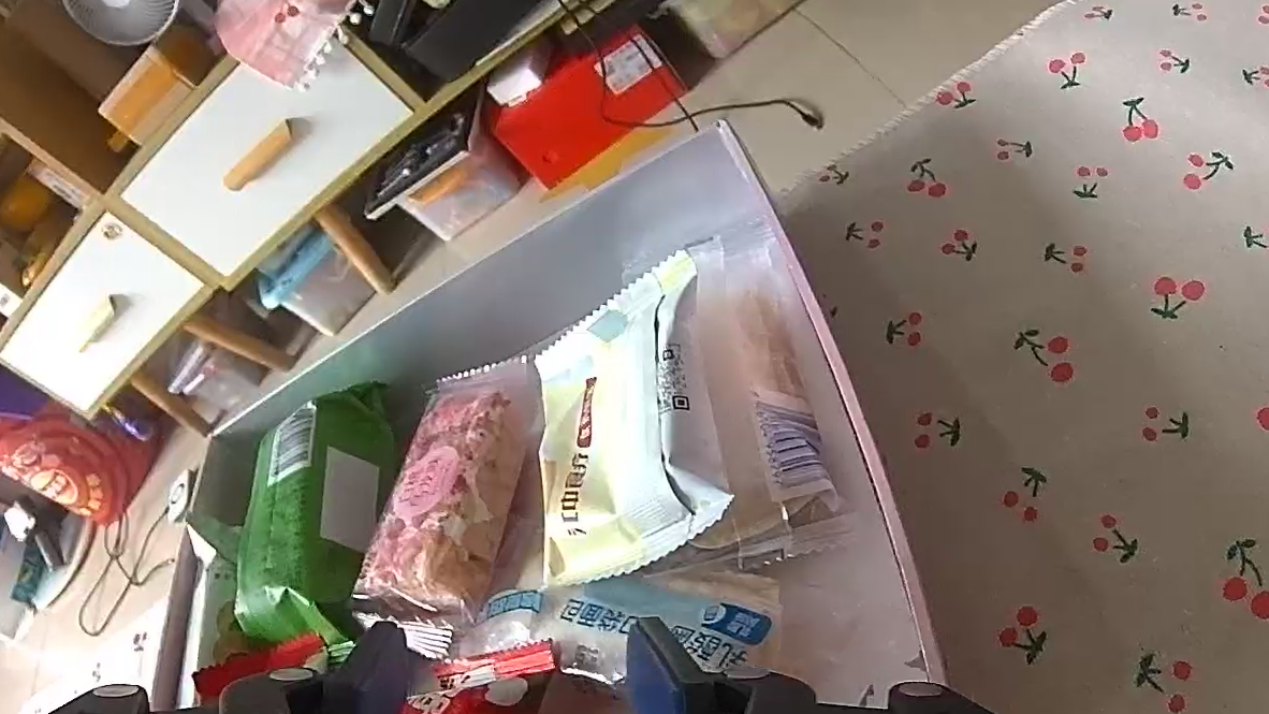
Prompt: Verify: width of the pink nougat bar > 2.4 centimeters? Reply YES or NO.
Response: YES

Prompt: In terms of distance to the camera, which is greater: the cream packet located at (611, 457) or the green packet located at (298, 522)?
Response: the green packet

Prompt: Estimate the true distance between the green packet located at (298, 522) and the cherry-print cloth located at (1105, 350). In cm, please.
Response: 24.4 centimeters

